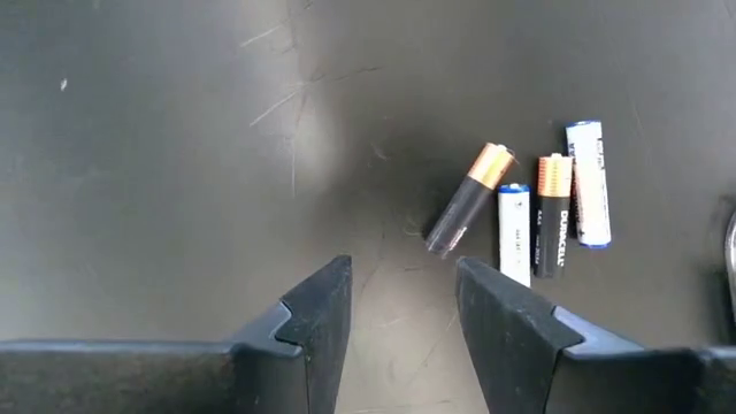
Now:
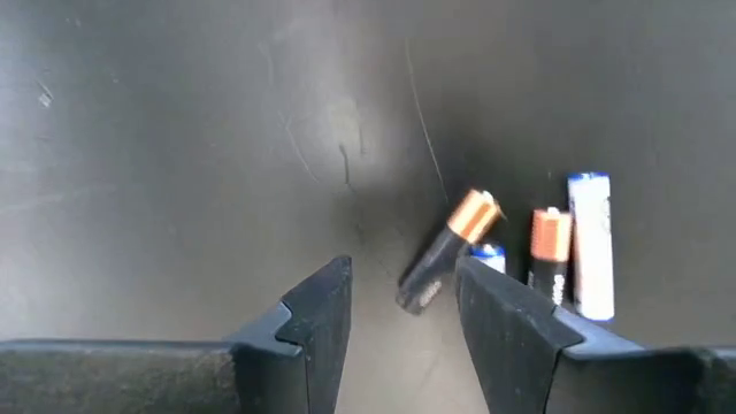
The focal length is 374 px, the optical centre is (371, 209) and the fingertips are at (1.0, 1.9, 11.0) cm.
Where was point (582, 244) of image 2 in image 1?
[581, 181]
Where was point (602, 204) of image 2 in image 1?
[597, 143]
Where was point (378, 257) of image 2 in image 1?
[399, 214]
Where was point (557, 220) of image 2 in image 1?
[559, 163]
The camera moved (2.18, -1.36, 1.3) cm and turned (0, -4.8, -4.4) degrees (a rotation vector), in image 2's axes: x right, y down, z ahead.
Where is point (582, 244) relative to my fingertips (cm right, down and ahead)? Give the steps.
Match in image 1: (581, 181)
Lens distortion: small
With the camera's turn undone = (581, 181) rotated by (0, 4.8, 4.4) degrees = (626, 198)
Parallax in y = 198 - 244 = -46 px
Pixels from centre = 198 - 209 = -11 px
Depth = (focal length * move down - pixels from centre * move ahead) / parallax = (374 * (-1.36) - (-11) * 1.3) / (-46) = (-508.64 - (-14.3)) / (-46) = -494.34 / (-46) = 10.7 cm
Right of the camera = (x - centre x) * depth / focal length = (582 - 371) * 10.7 / 374 = 6.0 cm
Down from the camera = (y - centre y) * depth / focal length = (244 - 209) * 10.7 / 374 = 1.0 cm
From the fingertips = (right, down, depth) - fingertips = (6.0, 1.0, 10.7) - (1.0, 1.9, 11.0) = (5.0, -0.9, -0.3) cm
Between the fingers? no
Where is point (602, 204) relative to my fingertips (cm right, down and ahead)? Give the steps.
Match in image 1: (597, 143)
Lens distortion: small
With the camera's turn undone = (597, 143) rotated by (0, 4.8, 4.4) degrees = (647, 159)
Parallax in x = 647 - 602 = 45 px
Pixels from centre = 647 - 371 = 276 px
Depth = (focal length * move right - pixels from centre * move ahead) / parallax = (374 * 2.18 - 276 * 1.3) / 45 = (815.32 - 358.8) / 45 = 456.52 / 45 = 10.1 cm
Right of the camera = (x - centre x) * depth / focal length = (602 - 371) * 10.1 / 374 = 6.2 cm
Down from the camera = (y - centre y) * depth / focal length = (204 - 209) * 10.1 / 374 = -0.1 cm
From the fingertips = (right, down, depth) - fingertips = (6.2, -0.1, 10.1) - (1.0, 1.9, 11.0) = (5.2, -2.0, -0.9) cm
Between the fingers? no
